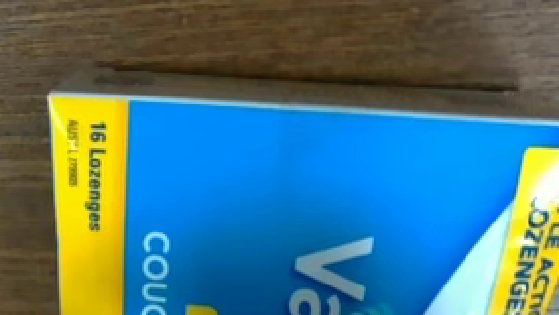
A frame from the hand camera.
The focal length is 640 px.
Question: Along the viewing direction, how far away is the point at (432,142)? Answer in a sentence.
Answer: The point at (432,142) appears at a camera distance of 0.094 m.

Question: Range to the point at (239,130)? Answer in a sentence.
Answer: The camera depth at the point at (239,130) is 0.091 m.

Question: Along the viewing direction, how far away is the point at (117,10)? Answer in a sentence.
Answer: The point at (117,10) lies at roughly 0.116 m from the camera.

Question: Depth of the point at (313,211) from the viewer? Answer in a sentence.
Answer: The camera is separated from the point at (313,211) by 0.096 m.

